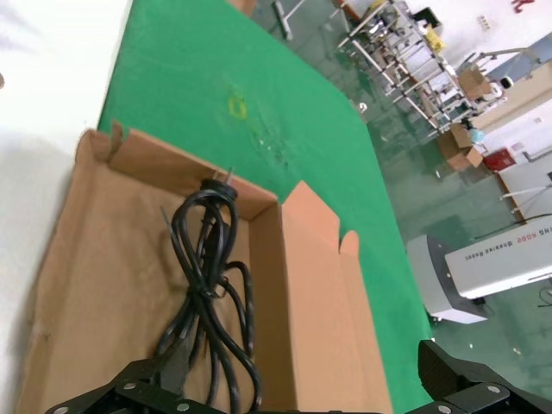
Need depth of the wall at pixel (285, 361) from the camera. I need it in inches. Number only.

12.1

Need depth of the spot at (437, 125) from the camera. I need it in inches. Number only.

198.6

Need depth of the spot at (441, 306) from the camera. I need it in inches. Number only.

79.0

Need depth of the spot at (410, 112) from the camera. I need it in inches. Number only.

194.0

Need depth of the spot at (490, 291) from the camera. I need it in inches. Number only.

83.7

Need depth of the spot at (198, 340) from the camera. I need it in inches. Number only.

11.1

